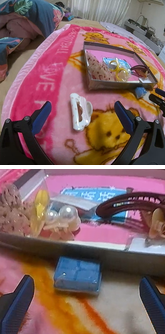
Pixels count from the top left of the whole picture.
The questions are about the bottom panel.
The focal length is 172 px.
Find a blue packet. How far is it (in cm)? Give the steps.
Pixel: (77, 276)
Edge pixels: (54, 272), (100, 280)
Apparent span = √((100 − 54)² + (280 − 272)²) = 47 px
True span ≈ 4.3 cm
Distance from the camera = focal length × true span ÷ apparent span = 172 × 4.3 ÷ 47 = 15.7 cm
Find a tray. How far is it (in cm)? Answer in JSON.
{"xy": [155, 259], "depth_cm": 14.2}
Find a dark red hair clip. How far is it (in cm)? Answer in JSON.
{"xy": [137, 206], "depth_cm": 19.6}
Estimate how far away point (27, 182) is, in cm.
32.2
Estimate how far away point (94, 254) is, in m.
0.159
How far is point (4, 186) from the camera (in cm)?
26.3
